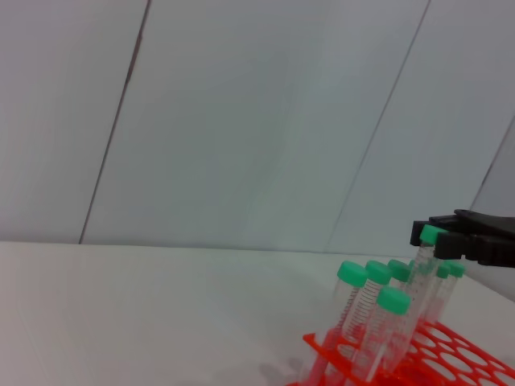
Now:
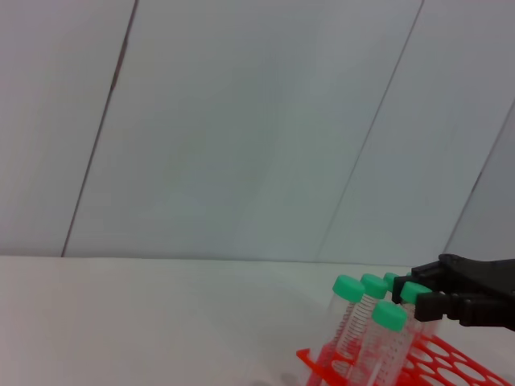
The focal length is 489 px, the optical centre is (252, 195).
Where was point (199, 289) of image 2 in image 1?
[210, 276]
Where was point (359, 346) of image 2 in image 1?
[364, 331]
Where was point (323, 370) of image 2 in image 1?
[328, 353]
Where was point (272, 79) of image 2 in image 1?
[281, 72]
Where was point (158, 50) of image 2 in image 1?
[171, 44]
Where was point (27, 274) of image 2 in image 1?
[47, 260]
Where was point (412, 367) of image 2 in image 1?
[415, 351]
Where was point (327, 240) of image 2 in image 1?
[335, 231]
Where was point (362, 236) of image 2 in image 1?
[370, 227]
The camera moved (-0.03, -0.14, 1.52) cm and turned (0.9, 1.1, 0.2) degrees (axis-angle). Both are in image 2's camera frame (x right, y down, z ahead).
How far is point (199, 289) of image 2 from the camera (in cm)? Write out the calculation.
Same point in image 1: (210, 276)
Lens distortion: small
With the camera's turn undone = (210, 276) rotated by (-0.9, -1.1, -0.2) degrees = (201, 284)
Parallax in y = 284 − 289 = -5 px, too small to triangulate
Depth ≈ 53.1 cm
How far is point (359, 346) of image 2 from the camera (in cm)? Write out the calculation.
Same point in image 1: (364, 331)
Lens distortion: small
With the camera's turn undone = (364, 331) rotated by (-0.9, -1.1, -0.2) degrees = (355, 338)
Parallax in y = 338 − 346 = -8 px, too small to triangulate
Depth ≈ 35.4 cm
